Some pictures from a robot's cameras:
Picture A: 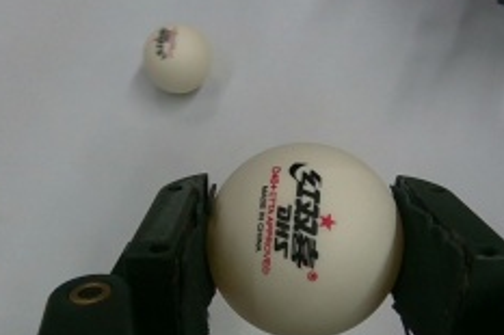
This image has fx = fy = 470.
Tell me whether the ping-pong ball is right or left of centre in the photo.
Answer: Left.
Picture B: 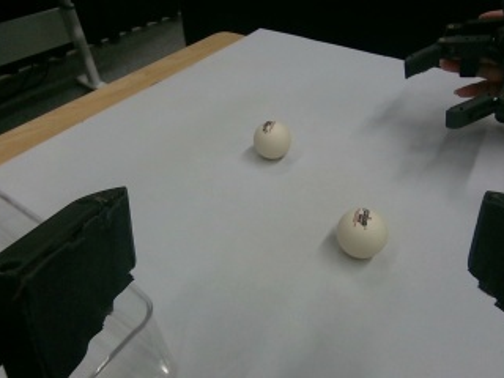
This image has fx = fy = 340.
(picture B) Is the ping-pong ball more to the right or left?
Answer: Right.
